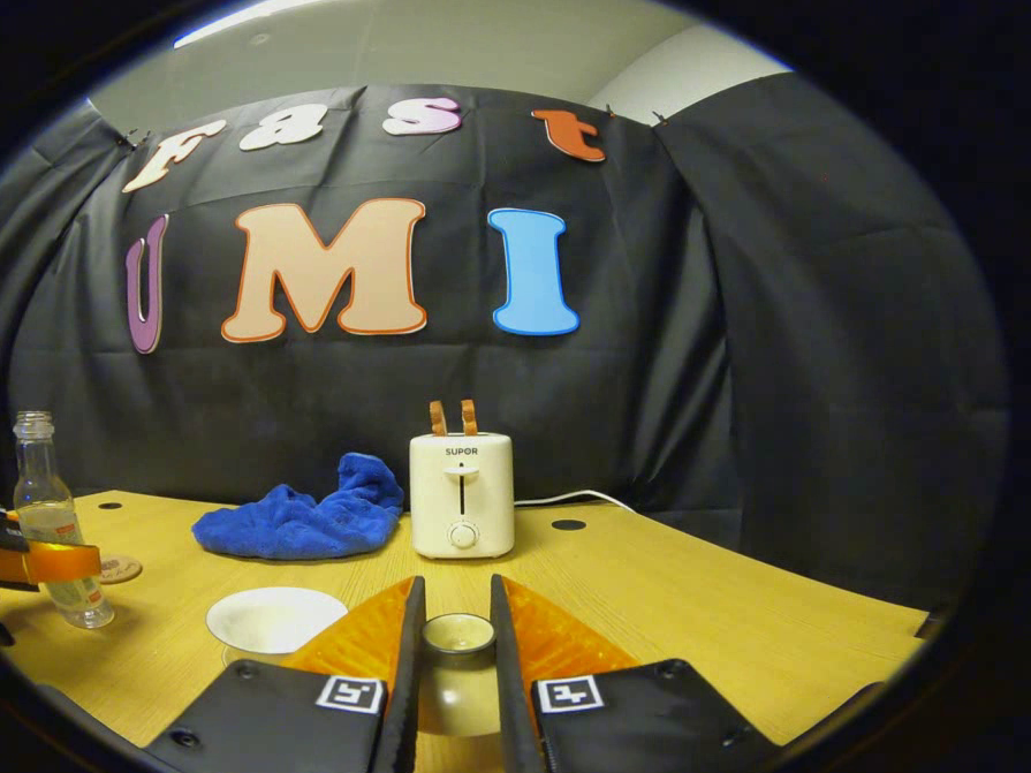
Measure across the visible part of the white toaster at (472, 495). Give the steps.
True size: about 12.8 cm
Opposite edges: (410, 497), (513, 494)
Size in the image = sqrt((513 - 410)^2 + (497 - 494)^2) = 103 px
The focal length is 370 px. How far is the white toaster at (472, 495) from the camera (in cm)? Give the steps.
Distance = focal length * true size / size in the image = 370 * 12.8 / 103 = 46.0 cm
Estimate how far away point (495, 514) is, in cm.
43.8
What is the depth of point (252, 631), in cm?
16.3
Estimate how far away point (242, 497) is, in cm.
64.3
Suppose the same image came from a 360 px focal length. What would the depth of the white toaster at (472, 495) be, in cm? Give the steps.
Distance = focal length * true size / size in the image = 360 * 12.8 / 103 = 44.7 cm
